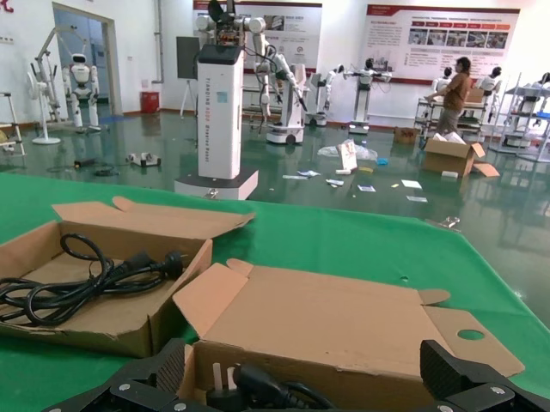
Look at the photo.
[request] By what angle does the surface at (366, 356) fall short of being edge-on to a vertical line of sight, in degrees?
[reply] 78 degrees
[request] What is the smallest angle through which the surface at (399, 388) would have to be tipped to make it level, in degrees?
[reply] 77 degrees
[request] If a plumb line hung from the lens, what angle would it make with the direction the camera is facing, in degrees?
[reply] 70 degrees
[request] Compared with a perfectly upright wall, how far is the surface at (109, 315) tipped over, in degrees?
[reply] 89 degrees
